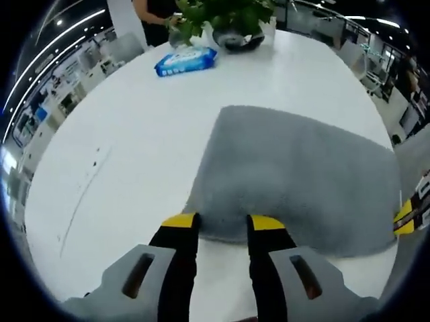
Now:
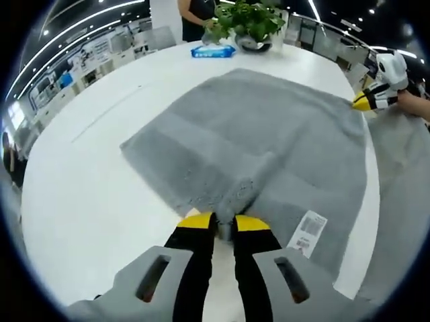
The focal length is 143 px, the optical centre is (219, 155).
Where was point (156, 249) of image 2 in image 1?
on the gripper
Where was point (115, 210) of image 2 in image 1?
out of view
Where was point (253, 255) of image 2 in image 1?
on the gripper
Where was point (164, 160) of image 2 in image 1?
out of view
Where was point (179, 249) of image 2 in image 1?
on the gripper
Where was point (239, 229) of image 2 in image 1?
on the gripper
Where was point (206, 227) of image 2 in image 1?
on the gripper
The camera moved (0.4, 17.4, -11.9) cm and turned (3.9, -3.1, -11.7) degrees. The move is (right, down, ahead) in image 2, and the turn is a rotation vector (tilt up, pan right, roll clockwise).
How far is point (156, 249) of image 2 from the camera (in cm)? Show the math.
Match in image 1: it moves with the camera, so can't triangulate
Depth ≈ 5.8 cm
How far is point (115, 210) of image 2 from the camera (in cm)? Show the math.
Match in image 1: out of view, so can't triangulate
Depth ≈ 12.2 cm
